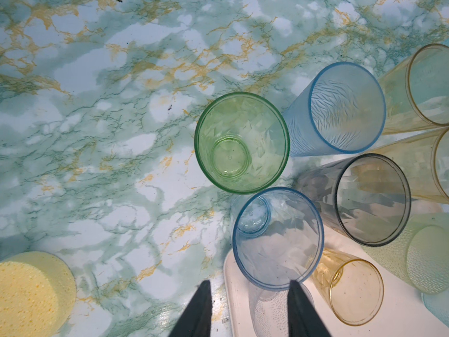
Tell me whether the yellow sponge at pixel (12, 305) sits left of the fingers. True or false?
true
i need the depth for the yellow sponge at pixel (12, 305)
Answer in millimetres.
239
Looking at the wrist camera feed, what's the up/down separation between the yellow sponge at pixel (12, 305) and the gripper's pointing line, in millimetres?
down: 146
